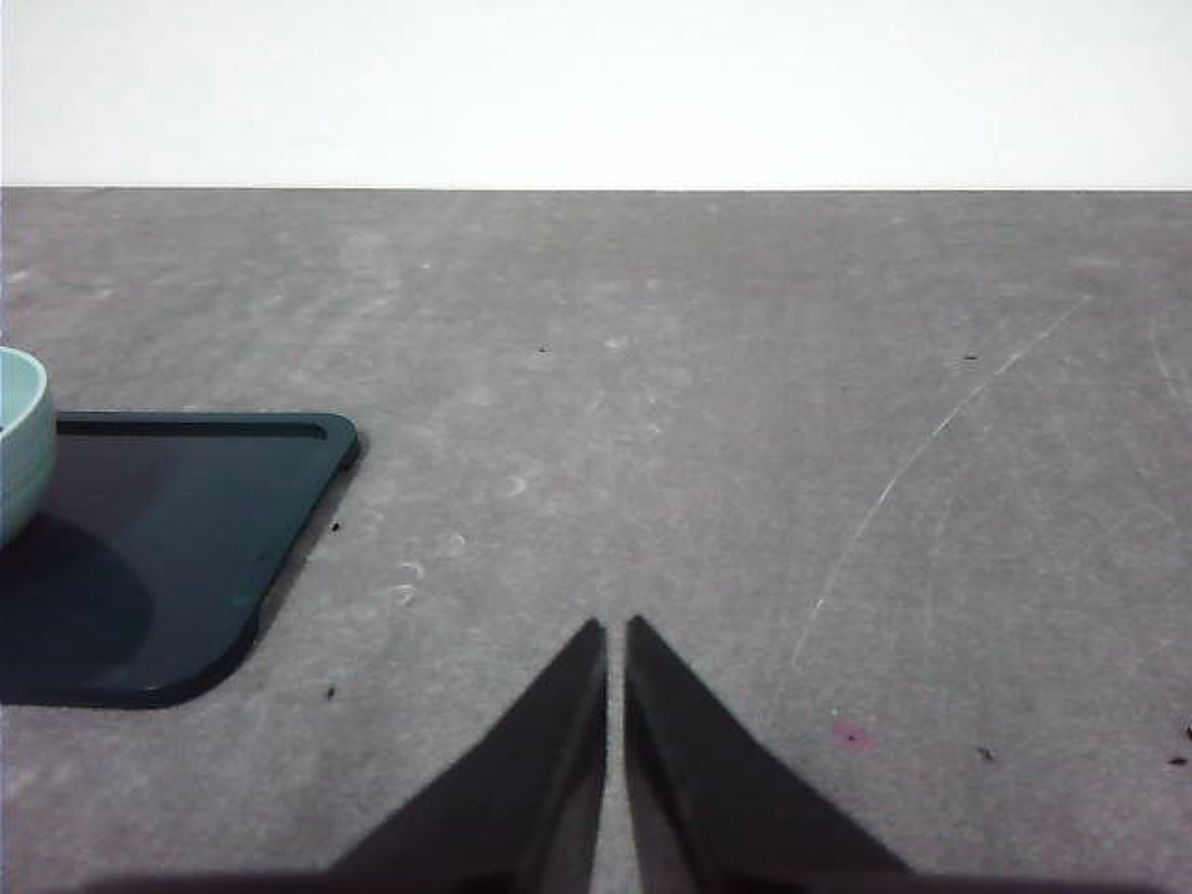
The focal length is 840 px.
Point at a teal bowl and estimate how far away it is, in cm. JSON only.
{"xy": [30, 483], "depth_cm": 29.6}
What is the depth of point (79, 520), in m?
0.332
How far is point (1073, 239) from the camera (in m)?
0.568
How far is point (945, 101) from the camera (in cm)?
62.0
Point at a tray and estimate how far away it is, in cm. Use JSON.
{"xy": [142, 568], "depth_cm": 30.7}
